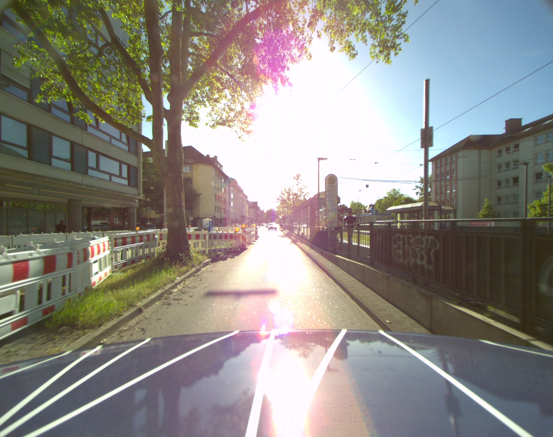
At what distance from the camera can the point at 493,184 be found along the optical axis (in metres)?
44.2

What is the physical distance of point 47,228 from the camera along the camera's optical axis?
13334 mm

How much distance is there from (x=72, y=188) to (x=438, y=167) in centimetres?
6558

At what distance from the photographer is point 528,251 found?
172 centimetres

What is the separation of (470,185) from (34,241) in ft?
207

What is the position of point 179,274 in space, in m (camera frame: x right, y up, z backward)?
(-2.76, -1.61, -5.86)

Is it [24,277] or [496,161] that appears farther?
[496,161]

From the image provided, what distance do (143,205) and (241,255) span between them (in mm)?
25505

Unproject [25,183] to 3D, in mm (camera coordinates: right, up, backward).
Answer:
(-12142, 1695, -9970)

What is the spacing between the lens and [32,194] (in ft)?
33.5

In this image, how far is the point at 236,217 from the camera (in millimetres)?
70918

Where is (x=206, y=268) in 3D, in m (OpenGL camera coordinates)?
(-2.60, -1.87, -7.64)

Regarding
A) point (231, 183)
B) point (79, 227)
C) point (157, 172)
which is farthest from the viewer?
point (231, 183)

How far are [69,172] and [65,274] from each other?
13056mm

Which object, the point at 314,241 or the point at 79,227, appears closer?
the point at 314,241

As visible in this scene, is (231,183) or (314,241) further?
(231,183)

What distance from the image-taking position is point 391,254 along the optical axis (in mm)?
3798

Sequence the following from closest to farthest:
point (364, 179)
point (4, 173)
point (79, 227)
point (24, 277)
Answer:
point (24, 277) < point (4, 173) < point (79, 227) < point (364, 179)

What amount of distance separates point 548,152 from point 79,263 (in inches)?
2464

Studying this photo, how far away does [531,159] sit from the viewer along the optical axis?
124 ft

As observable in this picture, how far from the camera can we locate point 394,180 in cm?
2368

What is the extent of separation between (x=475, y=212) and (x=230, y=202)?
189ft

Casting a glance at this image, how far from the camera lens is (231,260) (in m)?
9.32
